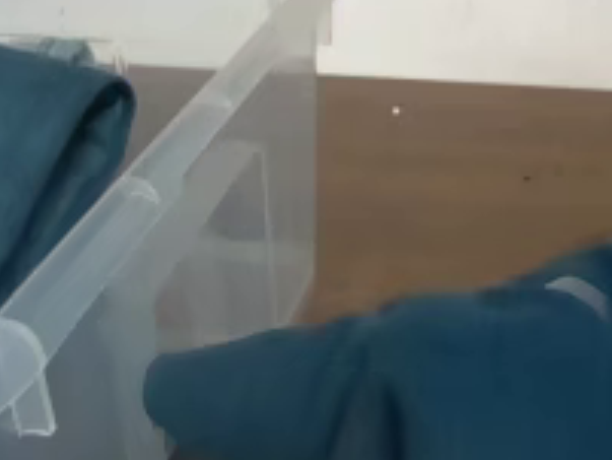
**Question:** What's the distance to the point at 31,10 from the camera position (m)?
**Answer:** Maybe 0.405 metres.

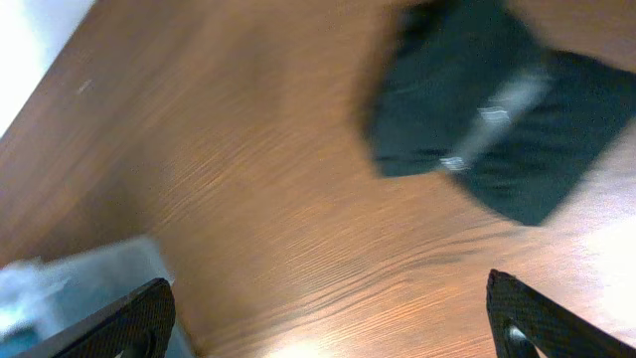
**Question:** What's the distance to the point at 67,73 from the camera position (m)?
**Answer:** Maybe 0.399 metres.

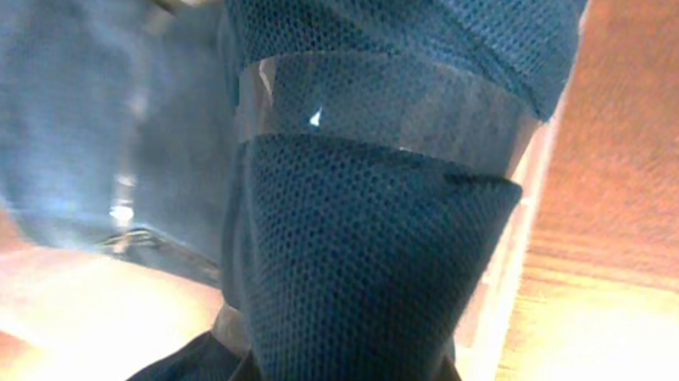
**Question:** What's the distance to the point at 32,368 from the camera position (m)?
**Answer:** Maybe 0.399 metres.

